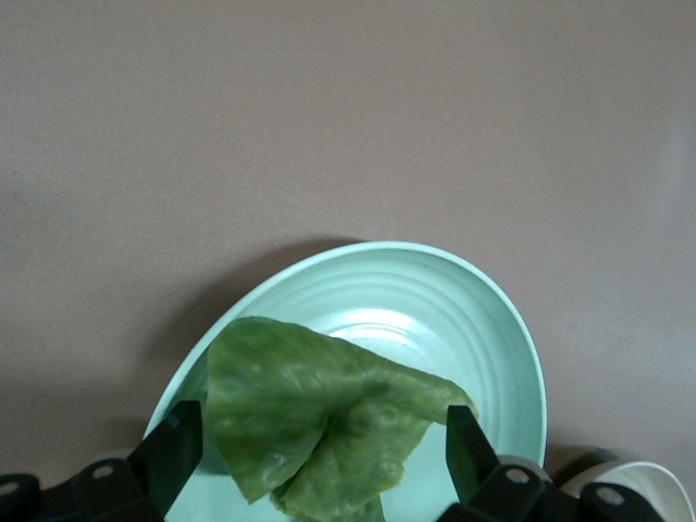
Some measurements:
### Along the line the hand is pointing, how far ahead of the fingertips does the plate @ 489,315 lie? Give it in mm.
52 mm

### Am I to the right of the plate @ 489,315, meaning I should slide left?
No

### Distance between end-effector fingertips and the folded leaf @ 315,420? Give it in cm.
1.6 cm

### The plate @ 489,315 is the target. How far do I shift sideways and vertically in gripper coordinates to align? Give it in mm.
Right by 80 mm, up by 32 mm

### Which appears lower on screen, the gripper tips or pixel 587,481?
Pixel 587,481

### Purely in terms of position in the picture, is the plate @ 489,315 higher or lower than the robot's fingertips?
Higher

